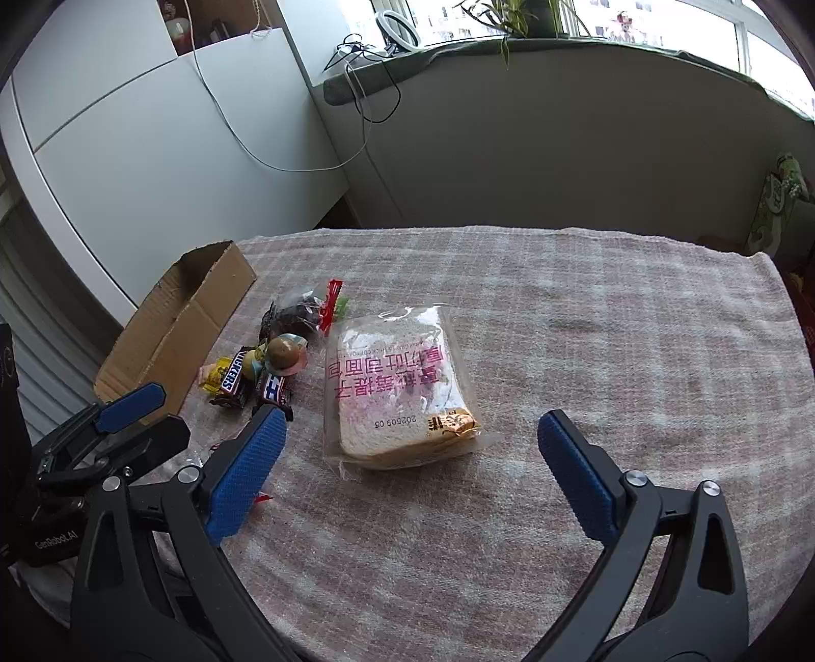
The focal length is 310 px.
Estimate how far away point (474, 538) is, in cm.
14.1
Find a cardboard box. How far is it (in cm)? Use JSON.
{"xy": [173, 329], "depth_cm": 25.9}
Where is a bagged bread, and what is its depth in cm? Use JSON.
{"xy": [400, 405], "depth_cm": 17.2}
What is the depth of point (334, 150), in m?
0.731
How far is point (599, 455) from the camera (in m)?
0.074
